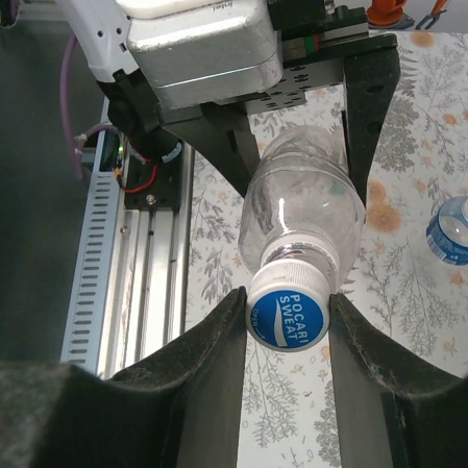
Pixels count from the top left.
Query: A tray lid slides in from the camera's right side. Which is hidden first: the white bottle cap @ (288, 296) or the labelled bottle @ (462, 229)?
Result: The labelled bottle
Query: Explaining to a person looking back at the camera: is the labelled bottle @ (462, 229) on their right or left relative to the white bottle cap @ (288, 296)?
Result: Left
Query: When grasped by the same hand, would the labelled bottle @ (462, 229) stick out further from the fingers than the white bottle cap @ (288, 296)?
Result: Yes
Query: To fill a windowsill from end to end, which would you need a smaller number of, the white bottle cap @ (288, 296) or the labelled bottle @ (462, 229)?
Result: The labelled bottle
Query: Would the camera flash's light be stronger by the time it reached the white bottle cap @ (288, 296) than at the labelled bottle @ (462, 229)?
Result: Yes
